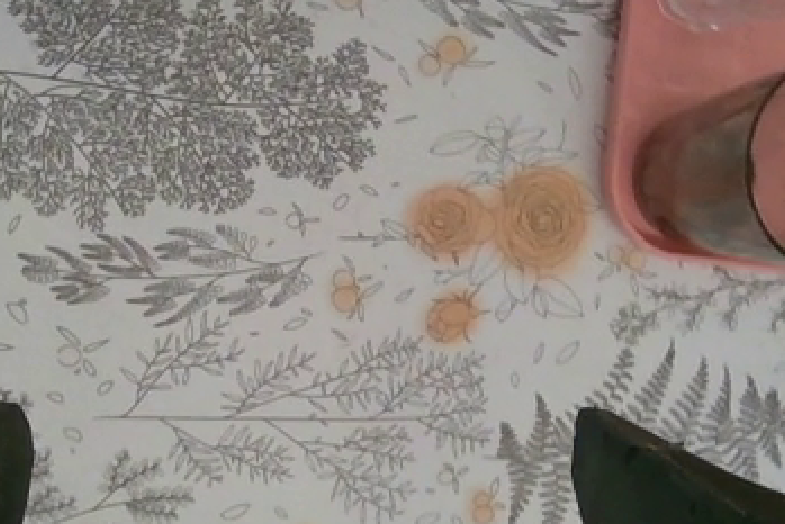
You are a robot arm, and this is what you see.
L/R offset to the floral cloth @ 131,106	Left by 2.4 inches
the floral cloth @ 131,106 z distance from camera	12.7 inches
